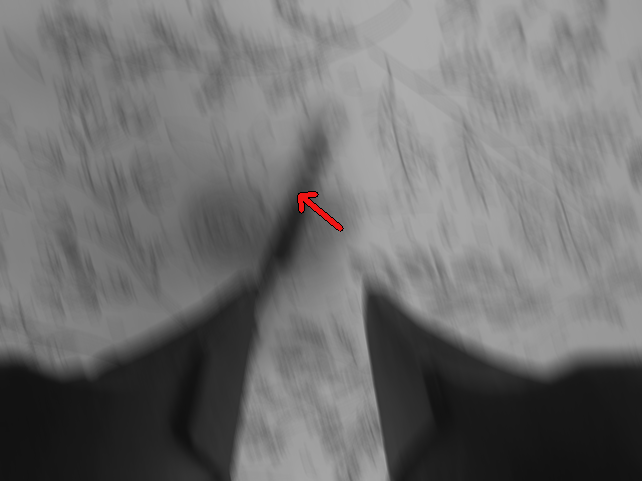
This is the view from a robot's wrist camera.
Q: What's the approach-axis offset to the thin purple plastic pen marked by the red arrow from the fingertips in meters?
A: 0.036 meters
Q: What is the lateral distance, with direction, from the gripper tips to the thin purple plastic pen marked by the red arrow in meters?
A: Left: 0.004 meters
